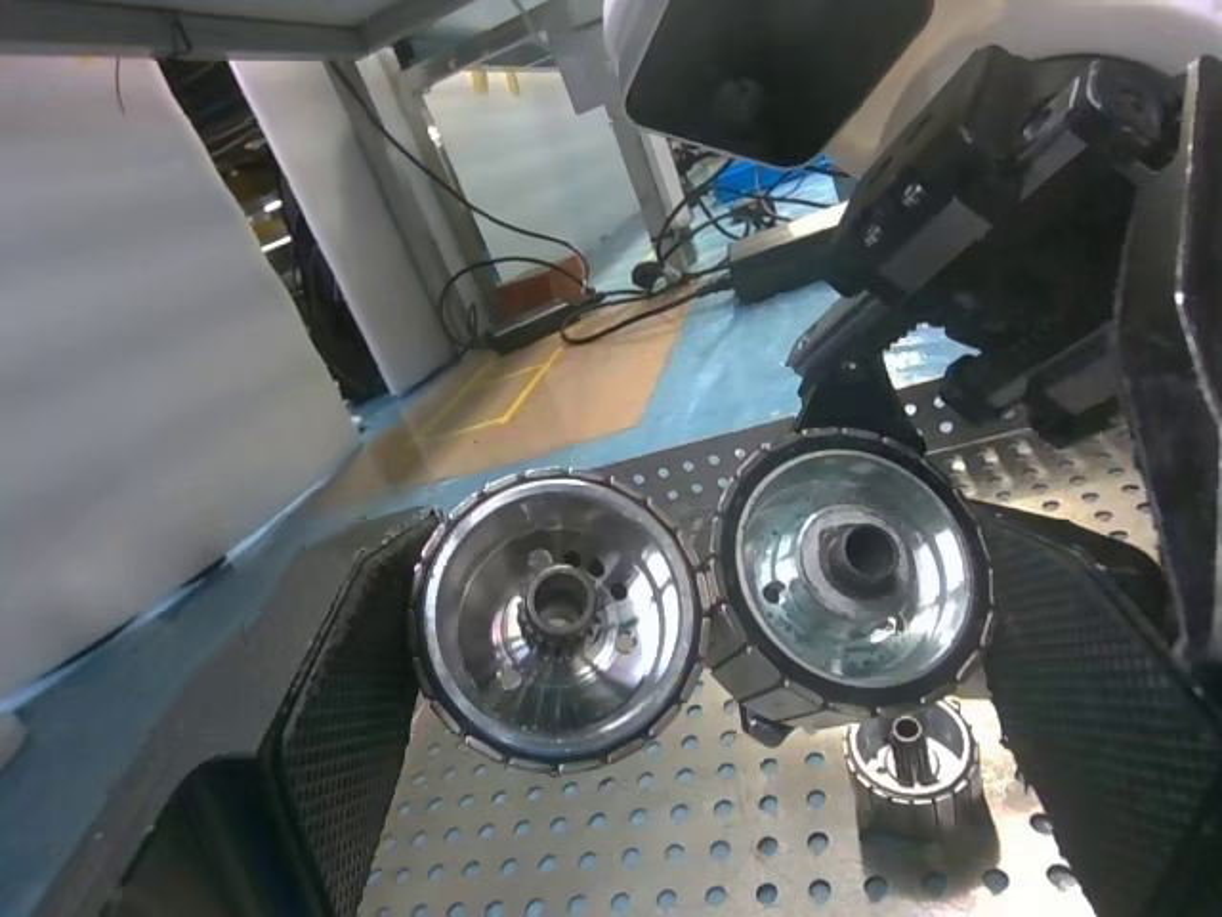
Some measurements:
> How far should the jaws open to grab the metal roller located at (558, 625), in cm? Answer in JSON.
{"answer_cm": 3.2}
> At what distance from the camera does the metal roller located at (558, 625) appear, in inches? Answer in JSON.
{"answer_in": 3.5}
